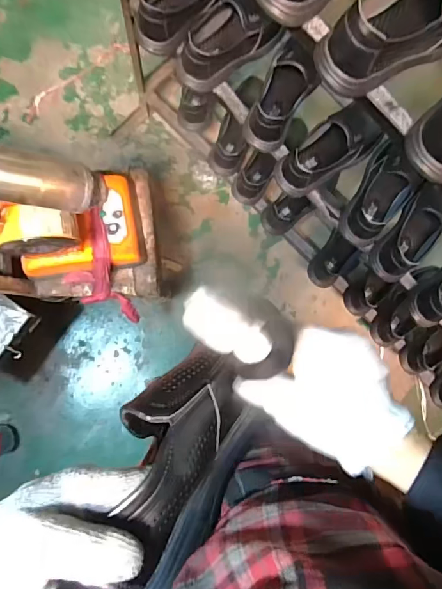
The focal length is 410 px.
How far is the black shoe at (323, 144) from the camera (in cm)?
81.3
